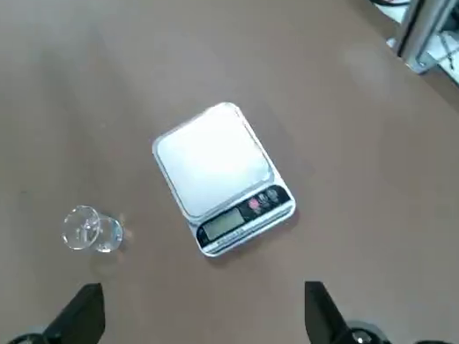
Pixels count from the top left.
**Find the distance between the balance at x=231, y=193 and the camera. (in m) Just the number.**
0.474

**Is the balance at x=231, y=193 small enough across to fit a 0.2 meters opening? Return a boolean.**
True

